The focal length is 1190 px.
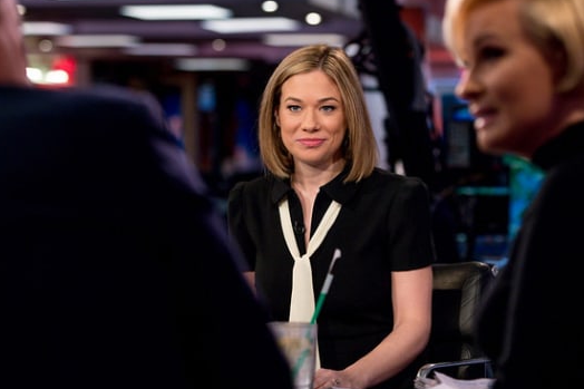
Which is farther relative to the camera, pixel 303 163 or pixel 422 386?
pixel 303 163

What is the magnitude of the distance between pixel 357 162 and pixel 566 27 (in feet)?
5.02

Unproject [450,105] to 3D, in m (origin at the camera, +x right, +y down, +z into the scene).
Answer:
(1.71, -0.96, 12.82)

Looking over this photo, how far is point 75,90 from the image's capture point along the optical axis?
4.05ft

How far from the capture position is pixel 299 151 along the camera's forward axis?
2.89 m

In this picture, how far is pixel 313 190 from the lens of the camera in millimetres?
2938

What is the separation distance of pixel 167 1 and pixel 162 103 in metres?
6.76

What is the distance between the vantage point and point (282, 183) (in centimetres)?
297

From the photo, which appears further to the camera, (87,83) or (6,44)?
(87,83)

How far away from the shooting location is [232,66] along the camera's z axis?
18159 mm

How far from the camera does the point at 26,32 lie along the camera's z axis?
1523 centimetres

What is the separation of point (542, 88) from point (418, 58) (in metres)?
3.55

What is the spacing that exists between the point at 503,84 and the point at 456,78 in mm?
11839

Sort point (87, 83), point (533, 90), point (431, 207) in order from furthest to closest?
point (87, 83)
point (431, 207)
point (533, 90)

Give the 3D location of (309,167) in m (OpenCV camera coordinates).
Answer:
(0.04, -0.07, 2.93)

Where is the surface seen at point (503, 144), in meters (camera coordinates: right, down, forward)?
(0.27, -0.06, 1.49)

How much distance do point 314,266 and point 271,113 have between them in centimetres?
45

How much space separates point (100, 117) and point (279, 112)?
1.84m

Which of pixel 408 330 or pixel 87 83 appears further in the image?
pixel 87 83

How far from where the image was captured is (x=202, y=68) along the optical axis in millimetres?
18374

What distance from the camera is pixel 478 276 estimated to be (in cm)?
303

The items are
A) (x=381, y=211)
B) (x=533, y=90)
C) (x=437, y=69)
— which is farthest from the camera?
(x=437, y=69)

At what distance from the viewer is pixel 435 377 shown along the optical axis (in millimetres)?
2648
